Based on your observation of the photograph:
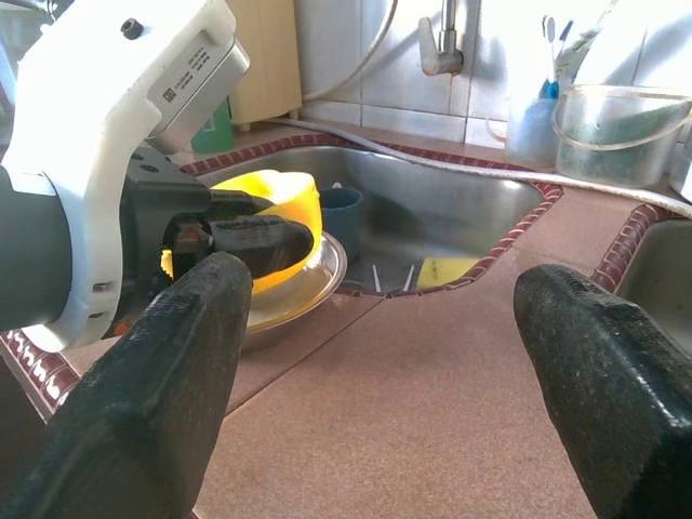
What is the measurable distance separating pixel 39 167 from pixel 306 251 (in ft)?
0.41

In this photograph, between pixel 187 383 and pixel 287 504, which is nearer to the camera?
pixel 187 383

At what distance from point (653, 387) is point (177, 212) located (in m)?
0.13

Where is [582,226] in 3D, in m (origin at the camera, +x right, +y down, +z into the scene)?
(0.209, -0.023, 0.378)

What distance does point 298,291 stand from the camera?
246 mm

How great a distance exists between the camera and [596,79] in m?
0.50

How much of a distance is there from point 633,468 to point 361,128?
0.71 m

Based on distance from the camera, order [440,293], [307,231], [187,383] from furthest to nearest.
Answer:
[440,293] → [307,231] → [187,383]

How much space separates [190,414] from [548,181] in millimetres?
492

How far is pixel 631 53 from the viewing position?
0.48 meters

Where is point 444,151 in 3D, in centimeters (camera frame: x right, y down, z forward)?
(14.0, -14.0, 60.0)

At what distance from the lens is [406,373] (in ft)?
0.74

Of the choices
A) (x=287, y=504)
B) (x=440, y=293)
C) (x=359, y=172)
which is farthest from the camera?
(x=359, y=172)

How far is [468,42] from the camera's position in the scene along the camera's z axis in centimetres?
58.2

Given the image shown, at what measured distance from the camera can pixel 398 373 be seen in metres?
0.23

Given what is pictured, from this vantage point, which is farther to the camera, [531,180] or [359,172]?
[359,172]

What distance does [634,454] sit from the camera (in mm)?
60

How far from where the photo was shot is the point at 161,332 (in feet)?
0.21

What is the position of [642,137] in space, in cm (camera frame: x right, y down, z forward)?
(28.1, -10.8, 40.4)

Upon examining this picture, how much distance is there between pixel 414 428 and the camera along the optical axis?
0.639 ft

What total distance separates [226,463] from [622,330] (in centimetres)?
16.7

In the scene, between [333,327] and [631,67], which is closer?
[333,327]

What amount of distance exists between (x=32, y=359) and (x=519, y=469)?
0.856 feet
